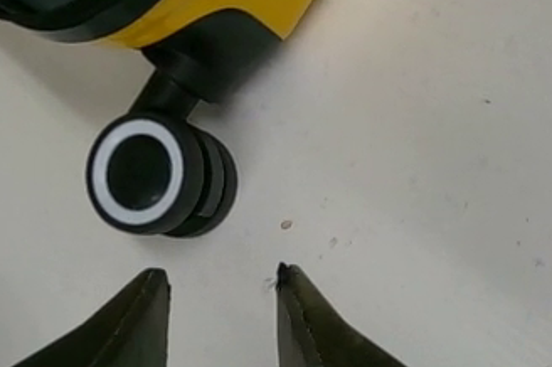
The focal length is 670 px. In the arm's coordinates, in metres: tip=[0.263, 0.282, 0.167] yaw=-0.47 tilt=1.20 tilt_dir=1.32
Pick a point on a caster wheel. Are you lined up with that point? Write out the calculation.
Caster wheel: at (145, 174)
Spot straight below the gripper: (408, 320)
Error right in the picture ≈ -0.094 m
Error up in the picture ≈ 0.063 m
Picture right, in the arm's axes = (cos(yaw), sin(yaw)) = (cos(-0.47), sin(-0.47)) = (0.892, -0.453)
Picture up, in the arm's axes = (-sin(yaw), cos(yaw)) = (0.453, 0.892)
Move = error right * picture right + error up * picture up = -0.094 * (0.892, -0.453) + 0.063 * (0.453, 0.892) = (-0.055, 0.099) m
New position = tip + move = (0.263, 0.282) + (-0.055, 0.099) = (0.208, 0.381) m
Distance to move = sqrt((-0.055)^2 + 0.099^2) = 0.113 m
Lined up (within 0.02 m)? 0.113 >= 0.02, so no
